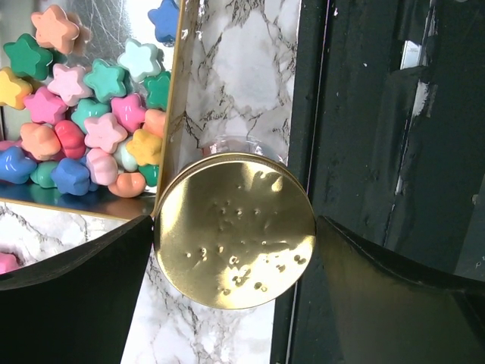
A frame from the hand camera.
Q1. Work out how far the gold round lid located at <235, 229> is from the camera's viewpoint. Roughly is fine. Reply in plain English.
A1. 15 centimeters, roughly.

